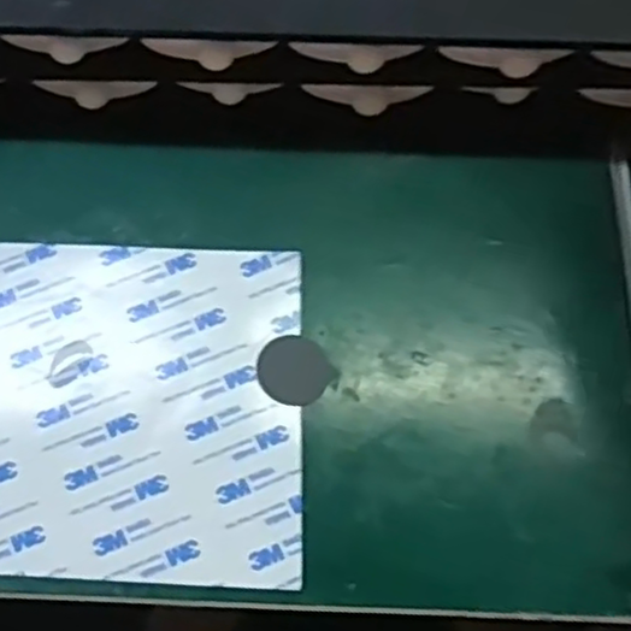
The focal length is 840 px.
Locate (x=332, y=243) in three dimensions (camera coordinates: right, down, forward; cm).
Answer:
(0.5, -3.0, 36.6)

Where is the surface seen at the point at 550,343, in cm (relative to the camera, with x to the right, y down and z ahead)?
(9.2, 1.3, 36.8)

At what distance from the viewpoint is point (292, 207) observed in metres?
0.37

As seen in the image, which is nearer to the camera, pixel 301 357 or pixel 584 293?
pixel 301 357

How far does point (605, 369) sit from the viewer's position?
0.37 m

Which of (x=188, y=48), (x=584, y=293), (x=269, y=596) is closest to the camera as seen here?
(x=269, y=596)

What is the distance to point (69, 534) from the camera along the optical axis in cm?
30.4

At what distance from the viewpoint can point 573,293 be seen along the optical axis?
14.98 inches

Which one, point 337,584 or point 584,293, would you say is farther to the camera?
point 584,293

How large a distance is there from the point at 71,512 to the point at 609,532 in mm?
203

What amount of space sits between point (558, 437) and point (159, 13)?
22.7 cm

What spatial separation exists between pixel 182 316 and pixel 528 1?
0.19 meters

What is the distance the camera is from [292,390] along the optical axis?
1.113ft

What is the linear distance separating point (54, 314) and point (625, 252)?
0.24 meters

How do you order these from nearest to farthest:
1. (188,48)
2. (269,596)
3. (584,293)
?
(269,596) < (188,48) < (584,293)

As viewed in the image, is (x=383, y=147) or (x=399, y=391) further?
(x=383, y=147)

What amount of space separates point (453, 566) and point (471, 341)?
91 mm

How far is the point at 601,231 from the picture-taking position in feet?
1.30

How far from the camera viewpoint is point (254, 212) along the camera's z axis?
0.37 meters

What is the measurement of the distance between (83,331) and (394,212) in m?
0.14

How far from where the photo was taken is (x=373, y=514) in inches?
12.82

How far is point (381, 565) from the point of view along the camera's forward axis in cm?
32.0

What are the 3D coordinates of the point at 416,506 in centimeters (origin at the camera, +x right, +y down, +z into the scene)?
(3.6, 7.3, 33.1)
